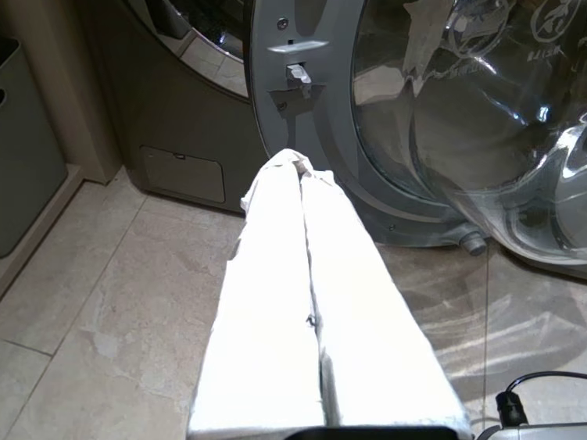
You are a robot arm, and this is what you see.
Using depth, how far is the floor near (104, 327) from the point at (385, 83)? No need to be exact. Say it as you would aloud.
seven hundred one millimetres
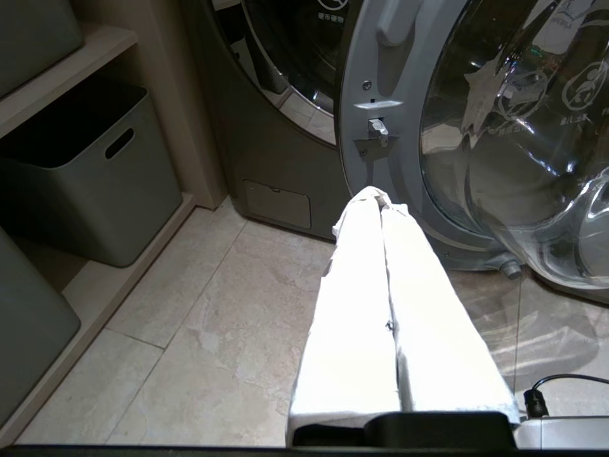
Using depth, how far is the point at (266, 197) from the point at (164, 300)? No need to be exact. Say it as you would aloud.
three hundred thirty-one millimetres
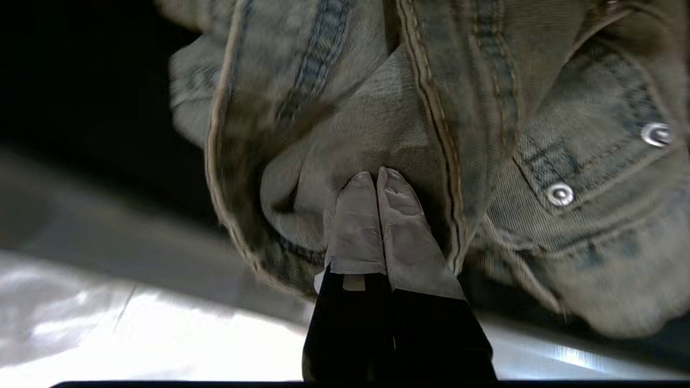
Using depth, how far is the point at (227, 351) from the point at (81, 308)? No need to be exact. Say it as you would aloud.
two hundred twenty-nine millimetres
